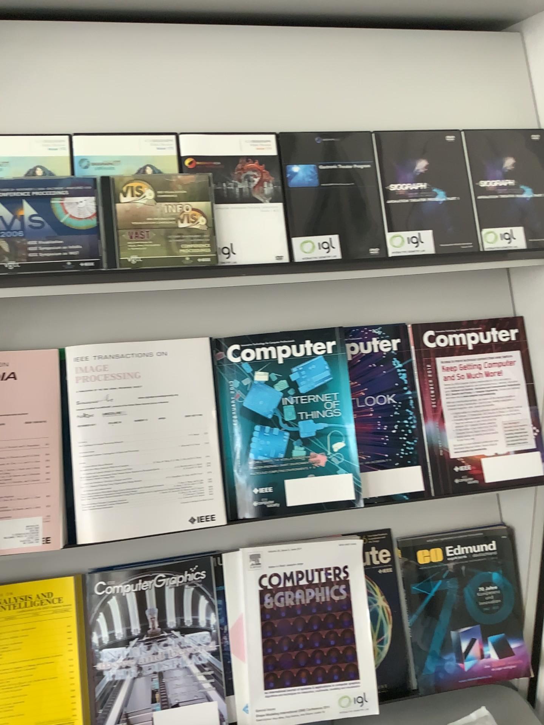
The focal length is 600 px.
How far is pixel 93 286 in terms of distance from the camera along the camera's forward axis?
2.65 feet

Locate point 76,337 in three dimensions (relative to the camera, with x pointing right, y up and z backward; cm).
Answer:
(-29, 3, -90)

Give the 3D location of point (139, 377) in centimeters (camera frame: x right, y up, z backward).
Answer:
(-19, -3, -88)

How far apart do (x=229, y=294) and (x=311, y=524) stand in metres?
0.42

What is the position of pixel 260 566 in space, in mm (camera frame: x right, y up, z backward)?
(-17, -352, -1004)

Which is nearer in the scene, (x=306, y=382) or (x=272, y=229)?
(x=272, y=229)

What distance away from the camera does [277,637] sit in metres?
0.99

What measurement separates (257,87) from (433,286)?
42 cm

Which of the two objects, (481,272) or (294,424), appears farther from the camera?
(481,272)

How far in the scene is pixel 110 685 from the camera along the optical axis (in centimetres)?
94

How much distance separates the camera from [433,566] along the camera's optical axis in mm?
1063

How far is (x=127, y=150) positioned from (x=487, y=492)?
0.82 meters

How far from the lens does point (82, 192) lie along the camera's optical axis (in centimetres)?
77

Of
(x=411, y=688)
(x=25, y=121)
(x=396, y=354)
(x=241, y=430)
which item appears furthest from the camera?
(x=411, y=688)

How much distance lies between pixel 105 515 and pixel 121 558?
19 centimetres

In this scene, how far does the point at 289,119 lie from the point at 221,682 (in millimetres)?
883

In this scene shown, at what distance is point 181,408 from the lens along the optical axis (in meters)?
0.88

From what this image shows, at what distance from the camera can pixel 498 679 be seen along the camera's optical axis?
3.56 ft

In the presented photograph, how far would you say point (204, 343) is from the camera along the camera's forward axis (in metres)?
0.91

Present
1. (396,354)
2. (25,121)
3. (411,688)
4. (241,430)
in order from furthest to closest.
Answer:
(411,688), (396,354), (241,430), (25,121)

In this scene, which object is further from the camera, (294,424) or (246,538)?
(246,538)

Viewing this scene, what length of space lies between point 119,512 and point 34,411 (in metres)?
0.19

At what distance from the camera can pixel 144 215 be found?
2.55ft
